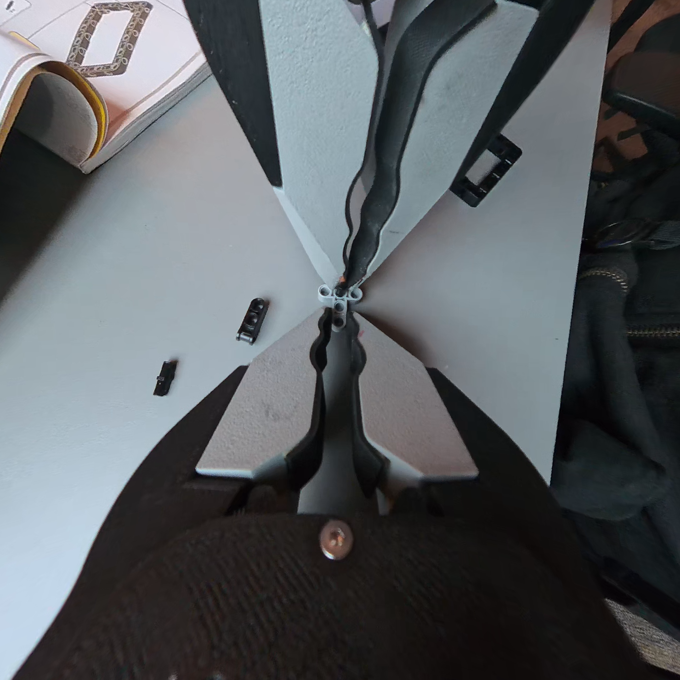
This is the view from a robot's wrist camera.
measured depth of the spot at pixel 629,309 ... 18.4 cm
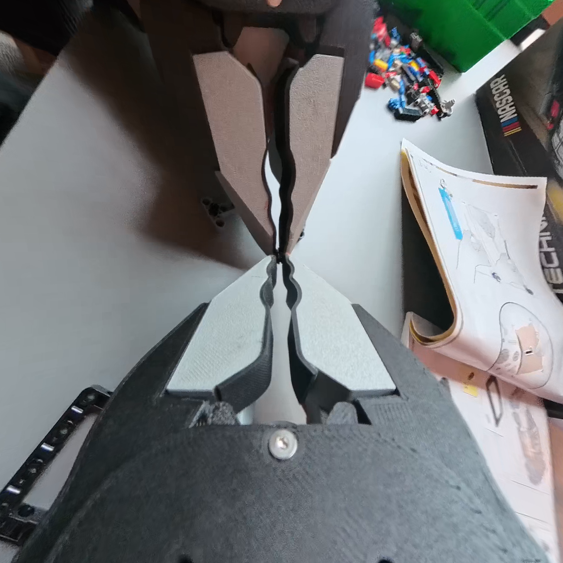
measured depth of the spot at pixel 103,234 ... 13.4 cm
